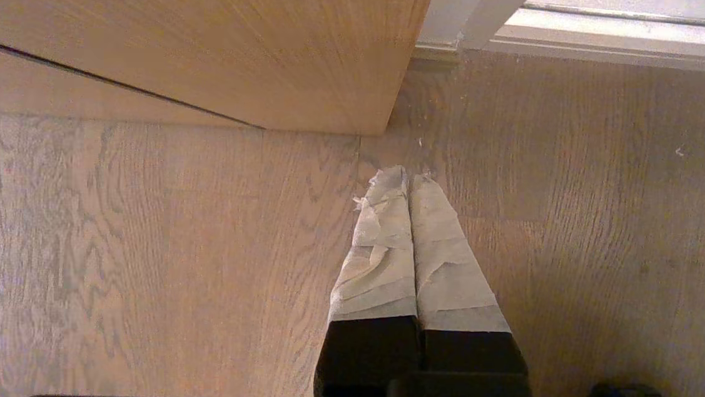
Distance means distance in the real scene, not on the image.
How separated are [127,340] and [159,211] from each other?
191 millimetres

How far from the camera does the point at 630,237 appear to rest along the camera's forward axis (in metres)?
0.534

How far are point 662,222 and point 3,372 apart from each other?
0.946 meters

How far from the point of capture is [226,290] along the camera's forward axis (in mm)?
566

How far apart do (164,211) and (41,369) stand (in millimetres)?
297

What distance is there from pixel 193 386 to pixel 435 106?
0.514m

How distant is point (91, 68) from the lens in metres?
0.184

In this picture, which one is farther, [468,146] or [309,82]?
[468,146]

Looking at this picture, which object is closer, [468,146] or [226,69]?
[226,69]

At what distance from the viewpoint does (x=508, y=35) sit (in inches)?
18.57

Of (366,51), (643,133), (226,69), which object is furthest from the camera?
(643,133)

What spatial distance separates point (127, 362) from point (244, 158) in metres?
0.337

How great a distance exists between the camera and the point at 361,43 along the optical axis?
12.1 centimetres

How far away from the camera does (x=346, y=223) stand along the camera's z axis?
0.551m

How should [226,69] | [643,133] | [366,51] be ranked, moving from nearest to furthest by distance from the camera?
[366,51] → [226,69] → [643,133]

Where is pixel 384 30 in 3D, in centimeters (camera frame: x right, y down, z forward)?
(0.9, -4.5, 10.8)

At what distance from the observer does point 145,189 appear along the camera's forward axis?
55.9 cm

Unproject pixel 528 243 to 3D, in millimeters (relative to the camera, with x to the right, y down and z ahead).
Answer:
(239, 61, 541)

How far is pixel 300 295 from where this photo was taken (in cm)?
56.1

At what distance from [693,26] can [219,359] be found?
2.377 feet

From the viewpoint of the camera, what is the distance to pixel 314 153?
0.544m

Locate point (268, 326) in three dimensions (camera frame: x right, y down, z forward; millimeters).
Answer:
(-116, 178, 567)

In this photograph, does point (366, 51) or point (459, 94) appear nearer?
point (366, 51)
